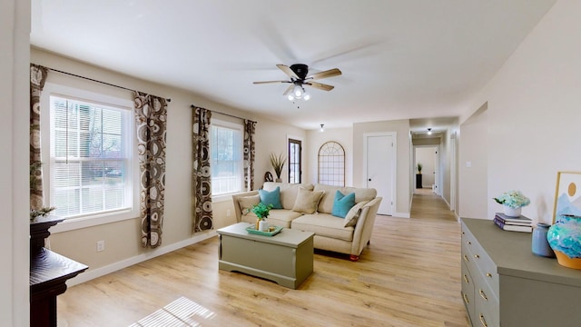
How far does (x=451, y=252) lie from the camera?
372 centimetres

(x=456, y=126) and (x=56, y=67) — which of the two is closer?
(x=56, y=67)

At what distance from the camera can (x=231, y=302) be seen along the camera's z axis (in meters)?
2.44

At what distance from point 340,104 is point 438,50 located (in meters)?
2.32

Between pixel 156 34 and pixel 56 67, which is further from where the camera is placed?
pixel 56 67

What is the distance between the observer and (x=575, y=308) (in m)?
1.19

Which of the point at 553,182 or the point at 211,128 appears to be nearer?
the point at 553,182

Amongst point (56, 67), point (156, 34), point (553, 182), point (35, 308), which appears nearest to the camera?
point (35, 308)

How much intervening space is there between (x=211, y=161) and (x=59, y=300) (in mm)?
2584

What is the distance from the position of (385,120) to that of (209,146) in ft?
14.1

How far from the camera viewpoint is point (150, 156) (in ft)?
11.3

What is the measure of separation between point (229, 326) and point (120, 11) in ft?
8.47

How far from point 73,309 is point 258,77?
3.05 meters

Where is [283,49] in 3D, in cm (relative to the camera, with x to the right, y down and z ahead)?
(-7, -111, 247)

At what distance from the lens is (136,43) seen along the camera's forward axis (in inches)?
93.0

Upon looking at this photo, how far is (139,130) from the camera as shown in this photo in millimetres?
3311

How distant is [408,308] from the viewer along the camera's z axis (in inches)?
92.2

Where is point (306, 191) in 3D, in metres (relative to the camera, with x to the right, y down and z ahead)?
(0.28, 0.48, 4.42)

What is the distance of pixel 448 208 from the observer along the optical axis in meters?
7.14

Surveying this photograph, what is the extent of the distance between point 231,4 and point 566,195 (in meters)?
2.53

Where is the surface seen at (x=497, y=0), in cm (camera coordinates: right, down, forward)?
(142, -112, 174)

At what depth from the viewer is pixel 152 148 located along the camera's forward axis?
11.3ft

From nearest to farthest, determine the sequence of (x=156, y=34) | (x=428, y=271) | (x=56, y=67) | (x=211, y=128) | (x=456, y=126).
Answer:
(x=156, y=34) < (x=56, y=67) < (x=428, y=271) < (x=211, y=128) < (x=456, y=126)
